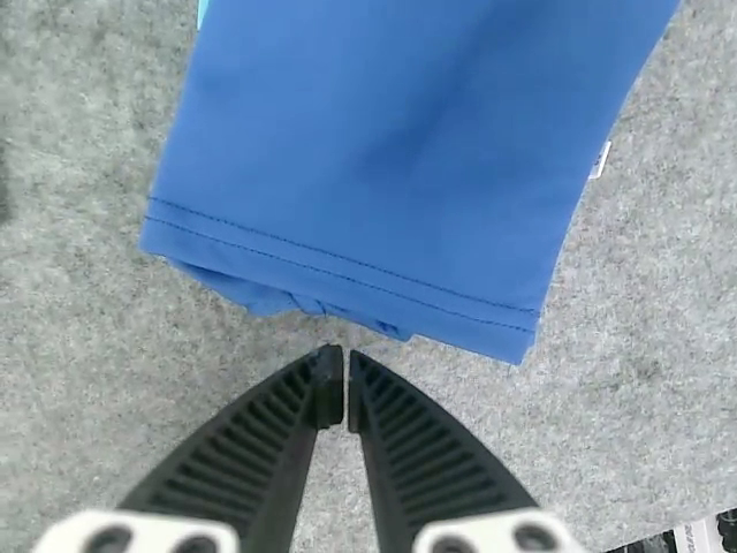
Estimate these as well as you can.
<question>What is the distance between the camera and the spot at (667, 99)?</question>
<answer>9.7 in.</answer>
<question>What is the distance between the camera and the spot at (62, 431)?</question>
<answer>9.8 in.</answer>
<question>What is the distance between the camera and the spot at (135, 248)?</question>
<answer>9.2 in.</answer>
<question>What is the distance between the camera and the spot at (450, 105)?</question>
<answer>7.1 in.</answer>
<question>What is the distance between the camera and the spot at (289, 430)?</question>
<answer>4.0 in.</answer>
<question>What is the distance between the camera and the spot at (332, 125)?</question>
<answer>7.1 in.</answer>
